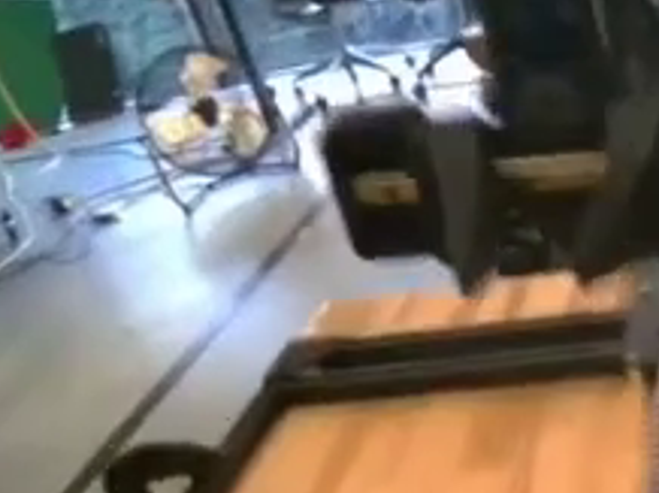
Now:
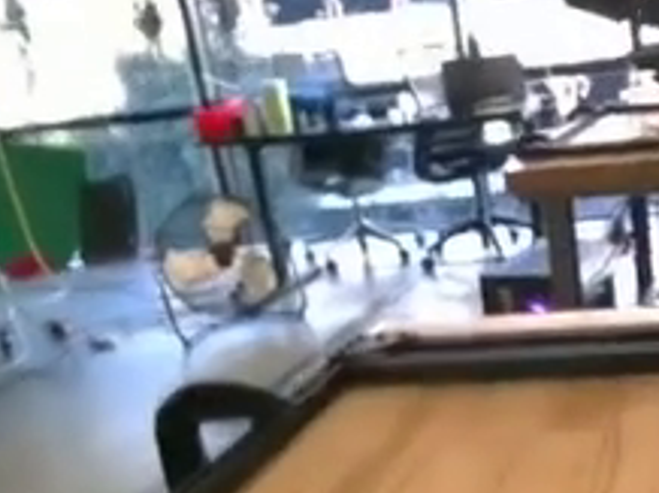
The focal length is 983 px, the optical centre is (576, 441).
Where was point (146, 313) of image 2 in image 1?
[142, 177]
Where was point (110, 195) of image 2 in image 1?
[85, 45]
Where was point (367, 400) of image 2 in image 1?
[301, 430]
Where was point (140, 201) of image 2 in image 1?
[116, 48]
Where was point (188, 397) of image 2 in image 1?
[132, 461]
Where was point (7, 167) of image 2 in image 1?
out of view
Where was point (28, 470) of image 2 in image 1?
[53, 366]
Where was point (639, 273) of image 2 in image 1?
hidden
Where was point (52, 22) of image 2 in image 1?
out of view
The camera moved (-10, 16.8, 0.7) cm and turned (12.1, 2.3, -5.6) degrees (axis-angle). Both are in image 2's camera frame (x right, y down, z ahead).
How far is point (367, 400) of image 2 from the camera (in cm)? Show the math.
Match in image 1: (301, 430)
Lens distortion: small
Corrected for the turn = (301, 430) rotated by (-12.1, -2.3, 5.6) degrees = (245, 611)
Parallax in y = 611 - 400 = 211 px
Pixels from centre = 611 - 441 = 170 px
Depth = (focal length · move down - pixels from centre · move ahead) / parallax = (983 · 16.8 - 170 · 0.7) / 211 = (16514.4 - 119) / 211 = 16395.4 / 211 = 77.7 cm
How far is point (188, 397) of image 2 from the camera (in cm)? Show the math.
Match in image 1: (132, 461)
Lens distortion: small
Corrected for the turn = (132, 461) rotated by (-12.1, -2.3, 5.6) degrees = (63, 627)
Parallax in y = 627 - 397 = 230 px
Pixels from centre = 627 - 441 = 186 px
Depth = (focal length · move down - pixels from centre · move ahead) / parallax = (983 · 16.8 - 186 · 0.7) / 230 = (16514.4 - 130.2) / 230 = 16384.2 / 230 = 71.2 cm
